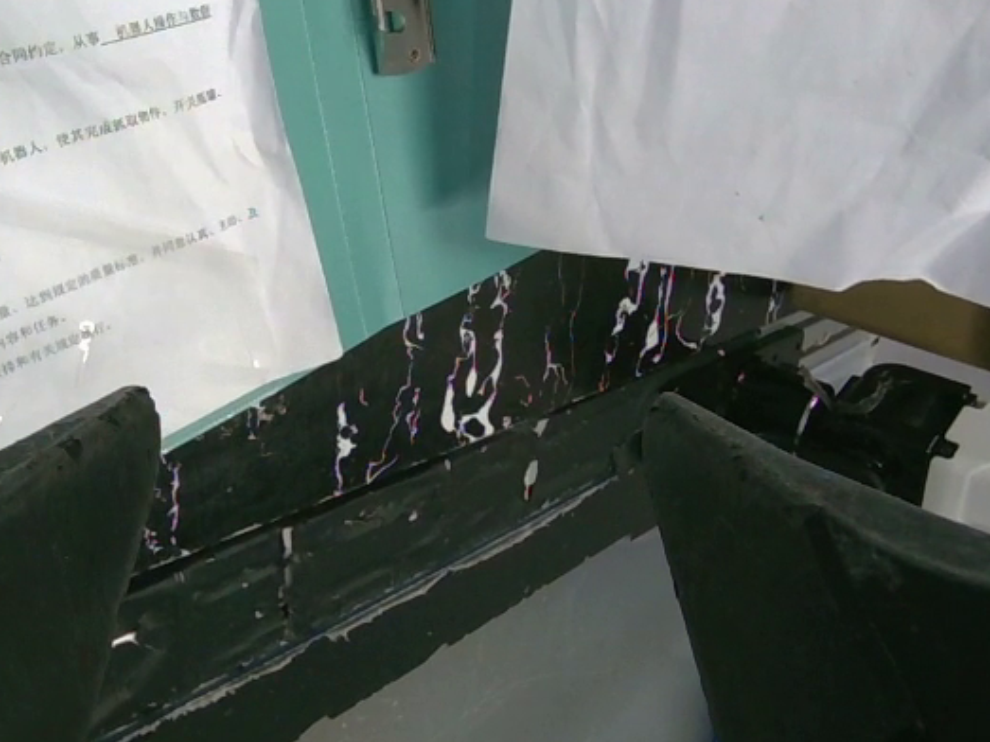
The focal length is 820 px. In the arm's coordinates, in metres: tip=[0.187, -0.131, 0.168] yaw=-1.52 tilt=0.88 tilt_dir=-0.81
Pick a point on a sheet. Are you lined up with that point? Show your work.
Sheet: pixel (818, 88)
Where the gripper would land if lowered vertically: (71, 238)
Gap right in the image ≈ 0.215 m
Gap up in the image ≈ 0.041 m
Image right, in the arm's axes = (cos(yaw), sin(yaw)) = (cos(-1.52), sin(-1.52)) = (0.051, -0.999)
Image up, in the arm's axes = (-sin(yaw), cos(yaw)) = (0.999, 0.051)
Move = gap right × image right + gap up × image up = 0.215 × (0.051, -0.999) + 0.041 × (0.999, 0.051) = (0.052, -0.213) m
New position = tip + move = (0.187, -0.131) + (0.052, -0.213) = (0.239, -0.344) m
Distance to move = √(0.052² + (-0.213)²) = 0.219 m
Lined up (within 0.02 m)? 0.219 ≥ 0.02, so no
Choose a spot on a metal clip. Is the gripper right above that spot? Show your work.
Metal clip: pixel (394, 4)
Where the gripper would land if lowered vertically: (71, 238)
Gap right in the image ≈ 0.126 m
Gap up in the image ≈ 0.068 m
Image right, in the arm's axes = (cos(yaw), sin(yaw)) = (cos(-1.52), sin(-1.52)) = (0.051, -0.999)
Image up, in the arm's axes = (-sin(yaw), cos(yaw)) = (0.999, 0.051)
Move = gap right × image right + gap up × image up = 0.126 × (0.051, -0.999) + 0.068 × (0.999, 0.051) = (0.074, -0.122) m
New position = tip + move = (0.187, -0.131) + (0.074, -0.122) = (0.261, -0.253) m
Distance to move = √(0.074² + (-0.122)²) = 0.143 m
Lined up (within 0.02 m)? 0.143 ≥ 0.02, so no
